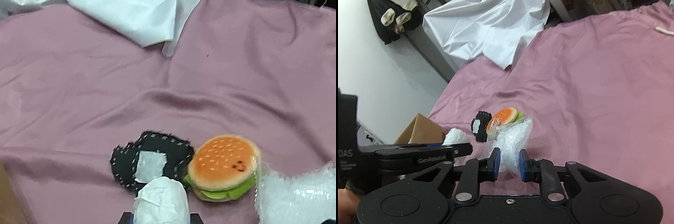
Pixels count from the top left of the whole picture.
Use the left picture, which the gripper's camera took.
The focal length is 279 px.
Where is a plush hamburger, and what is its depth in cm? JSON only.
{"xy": [223, 167], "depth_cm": 19.2}
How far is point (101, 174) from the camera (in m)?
0.23
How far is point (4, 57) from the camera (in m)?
0.35
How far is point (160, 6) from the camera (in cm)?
36.7
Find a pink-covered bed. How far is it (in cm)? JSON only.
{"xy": [277, 83], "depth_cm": 27.6}
